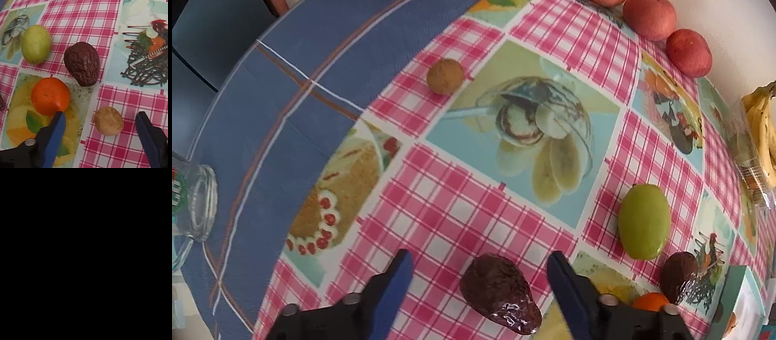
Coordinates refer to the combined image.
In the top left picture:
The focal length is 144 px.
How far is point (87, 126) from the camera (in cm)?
13.5
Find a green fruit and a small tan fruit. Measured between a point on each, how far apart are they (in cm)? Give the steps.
Green fruit: at (36, 44), depth ≈ 14.6 cm
Small tan fruit: at (108, 120), depth ≈ 11.2 cm
Offset across the image ≈ 10.5 cm
Depth offset = 14.6 - 11.2 = 3.4 cm
Distance = √(offset across the image² + depth offset²) = √(10.5² + 3.4²) = 11.0 cm
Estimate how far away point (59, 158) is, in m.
0.13
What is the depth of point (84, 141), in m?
0.13
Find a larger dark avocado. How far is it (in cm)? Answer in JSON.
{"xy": [82, 63], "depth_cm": 12.8}
